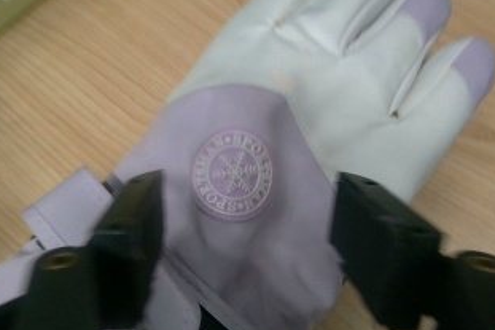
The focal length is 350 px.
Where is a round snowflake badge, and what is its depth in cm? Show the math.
Position in the image: (233, 174)
Opposite edges: (232, 131), (232, 219)
Span in pixels = 219 - 131 = 88 px
Actual span: about 2.8 cm
Distance from the camera = focal length * actual span / span in pixels = 350 * 2.8 / 88 = 11.1 cm
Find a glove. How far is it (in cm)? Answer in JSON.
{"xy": [314, 98], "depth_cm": 12.4}
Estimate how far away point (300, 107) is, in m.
0.122
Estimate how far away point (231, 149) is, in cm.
11.1
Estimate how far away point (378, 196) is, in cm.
7.9
